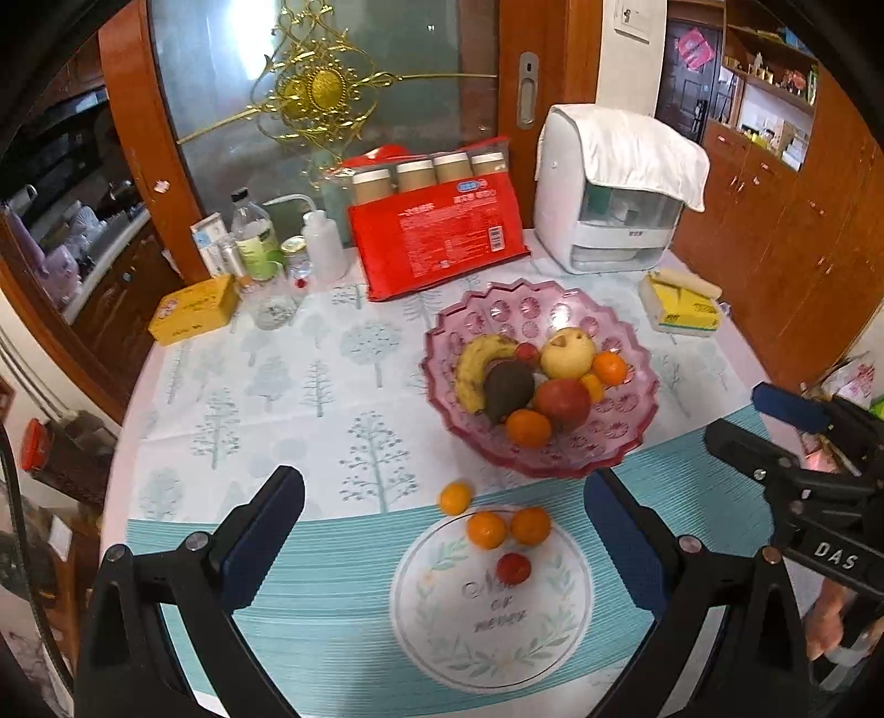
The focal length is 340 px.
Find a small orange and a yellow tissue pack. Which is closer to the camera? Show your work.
Small orange: pixel (455, 495), depth ≈ 32.0 cm
Yellow tissue pack: pixel (679, 309), depth ≈ 44.2 cm
Comparison: 32.0 < 44.2
Answer: small orange
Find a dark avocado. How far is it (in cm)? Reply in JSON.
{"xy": [509, 386], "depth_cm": 36.2}
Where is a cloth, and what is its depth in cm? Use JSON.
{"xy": [635, 152], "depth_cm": 36.1}
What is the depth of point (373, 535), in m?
0.322
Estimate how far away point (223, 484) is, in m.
0.351
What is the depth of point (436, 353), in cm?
38.8
